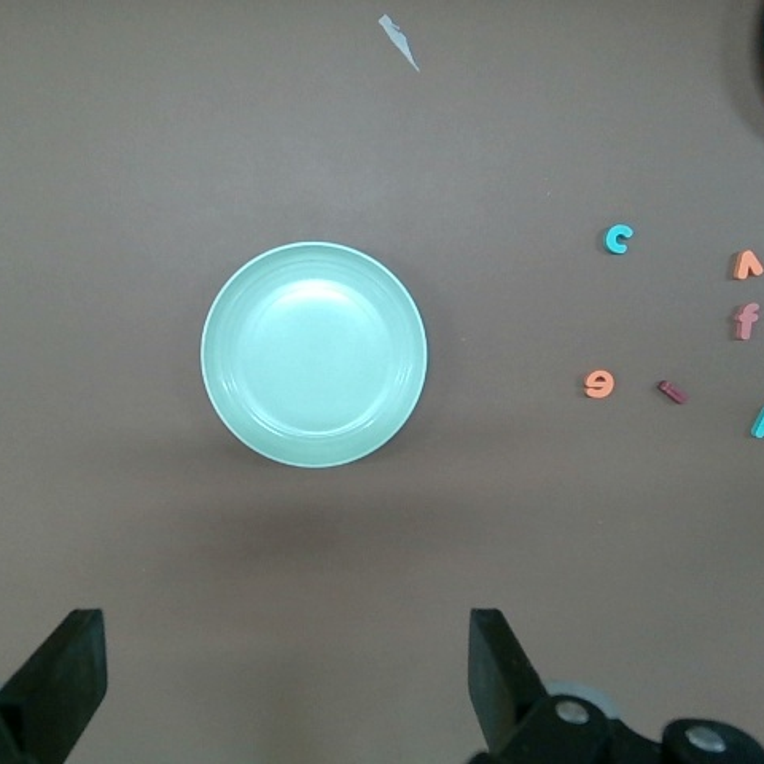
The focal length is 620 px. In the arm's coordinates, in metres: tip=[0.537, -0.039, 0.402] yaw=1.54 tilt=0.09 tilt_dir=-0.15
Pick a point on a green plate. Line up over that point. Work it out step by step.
Green plate: at (314, 354)
Spot straight below the gripper: (321, 380)
Error right in the picture ≈ -0.007 m
Error up in the picture ≈ 0.024 m
Picture right, in the arm's axes = (cos(yaw), sin(yaw)) = (cos(1.54), sin(1.54)) = (0.031, 1.000)
Picture up, in the arm's axes = (-sin(yaw), cos(yaw)) = (-1.000, 0.031)
Move = error right × picture right + error up × picture up = -0.007 × (0.031, 1.000) + 0.024 × (-1.000, 0.031) = (-0.024, -0.006) m
Goal = tip + move = (0.537, -0.039) + (-0.024, -0.006) = (0.513, -0.045) m
Distance to move = √((-0.024)² + (-0.006)²) = 0.025 m
Lined up before moving (within 0.02 m)? 0.025 ≥ 0.02, so no
